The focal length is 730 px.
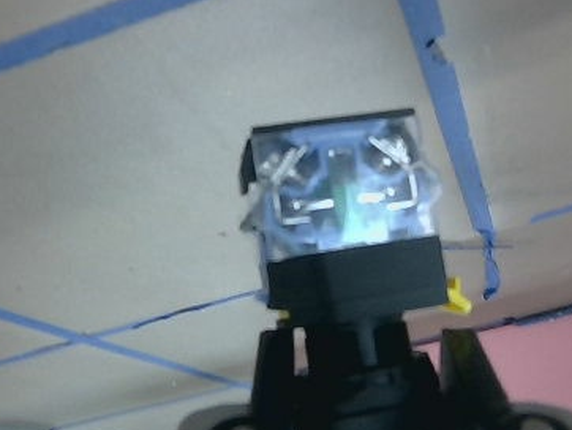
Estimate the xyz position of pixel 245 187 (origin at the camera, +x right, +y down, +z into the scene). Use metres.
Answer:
(-0.008, -0.006, 0.153)

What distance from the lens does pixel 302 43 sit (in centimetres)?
19.5

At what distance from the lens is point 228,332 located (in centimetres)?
47.7

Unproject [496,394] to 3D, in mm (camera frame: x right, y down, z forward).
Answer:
(35, 30, 121)

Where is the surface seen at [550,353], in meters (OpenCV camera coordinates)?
(0.216, 0.113, 0.596)

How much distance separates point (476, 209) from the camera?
1.098 ft

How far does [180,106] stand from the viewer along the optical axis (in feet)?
0.71

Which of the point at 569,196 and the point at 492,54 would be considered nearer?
the point at 492,54

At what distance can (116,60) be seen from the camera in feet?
0.64

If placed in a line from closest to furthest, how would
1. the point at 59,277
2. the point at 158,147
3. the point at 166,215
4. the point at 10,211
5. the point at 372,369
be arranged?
the point at 372,369
the point at 158,147
the point at 10,211
the point at 166,215
the point at 59,277

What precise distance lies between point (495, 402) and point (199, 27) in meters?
0.12

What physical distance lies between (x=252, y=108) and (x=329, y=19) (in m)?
0.04

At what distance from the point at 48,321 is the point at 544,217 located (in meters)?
0.26

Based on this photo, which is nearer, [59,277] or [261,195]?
[261,195]

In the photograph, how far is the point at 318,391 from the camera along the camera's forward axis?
140 mm

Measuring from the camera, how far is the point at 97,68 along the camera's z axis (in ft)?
0.64

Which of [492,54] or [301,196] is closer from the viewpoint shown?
[301,196]

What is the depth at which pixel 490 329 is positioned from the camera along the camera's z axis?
0.59m

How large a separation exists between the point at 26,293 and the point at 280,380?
0.25m

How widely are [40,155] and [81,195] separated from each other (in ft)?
0.10

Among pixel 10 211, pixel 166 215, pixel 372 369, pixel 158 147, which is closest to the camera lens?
pixel 372 369

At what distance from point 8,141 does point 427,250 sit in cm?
13.9

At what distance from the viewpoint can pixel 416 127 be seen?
14.9cm
